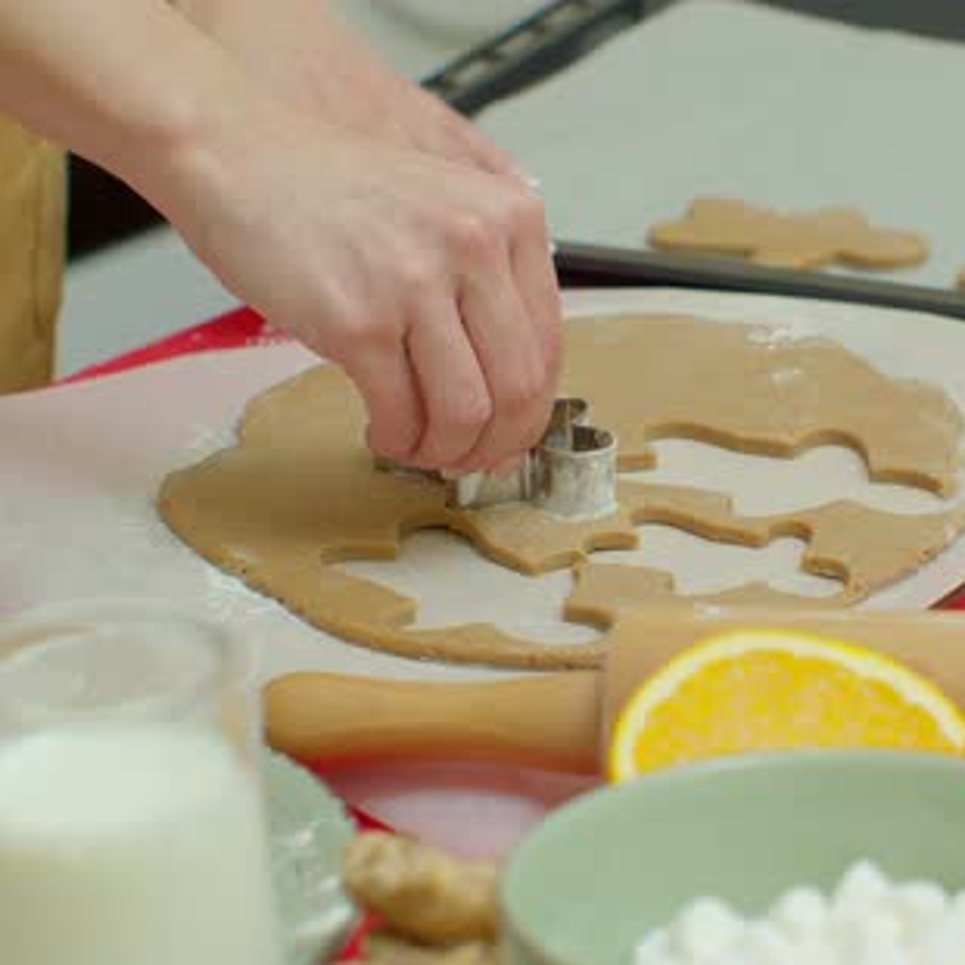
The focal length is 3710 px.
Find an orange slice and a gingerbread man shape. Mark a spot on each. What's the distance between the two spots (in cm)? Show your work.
Orange slice: at (776, 705), depth: about 88.9 cm
Gingerbread man shape: at (789, 238), depth: about 139.9 cm
Gap in the image plane: about 14.6 cm
Depth gap = 139.9 - 88.9 = 51.0 cm
Total distance = sqrt(gap in the image plane^2 + depth gap^2) = sqrt(14.6^2 + 51.0^2) = 53.0 cm
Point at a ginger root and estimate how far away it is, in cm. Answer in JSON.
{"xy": [421, 888], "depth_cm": 82.9}
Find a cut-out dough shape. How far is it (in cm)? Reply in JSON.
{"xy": [627, 393], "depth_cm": 121.1}
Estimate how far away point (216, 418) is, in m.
1.21
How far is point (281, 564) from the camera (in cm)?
109.0
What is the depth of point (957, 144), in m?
1.52
